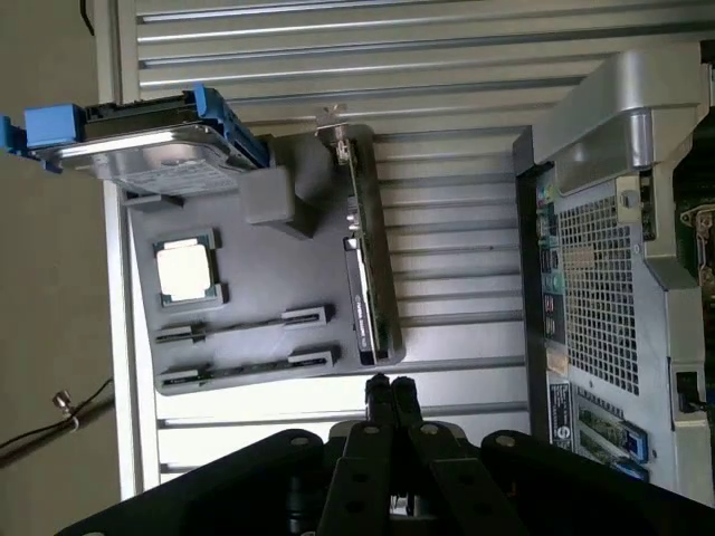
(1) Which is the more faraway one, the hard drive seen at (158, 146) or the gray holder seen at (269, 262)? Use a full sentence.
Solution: When the hard drive seen at (158, 146) and the gray holder seen at (269, 262) are compared by camera distance, the farther is the gray holder.
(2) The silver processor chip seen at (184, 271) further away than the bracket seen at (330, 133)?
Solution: yes
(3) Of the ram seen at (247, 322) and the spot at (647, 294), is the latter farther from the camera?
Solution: no
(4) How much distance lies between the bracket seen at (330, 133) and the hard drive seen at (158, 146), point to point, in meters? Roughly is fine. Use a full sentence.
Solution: The vector from the bracket seen at (330, 133) to the hard drive seen at (158, 146) has a length of 0.10 meters.
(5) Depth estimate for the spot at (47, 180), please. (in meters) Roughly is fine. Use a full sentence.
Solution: From the viewpoint of this photo, the spot at (47, 180) is 1.29 meters away.
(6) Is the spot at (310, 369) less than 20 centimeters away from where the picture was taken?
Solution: no
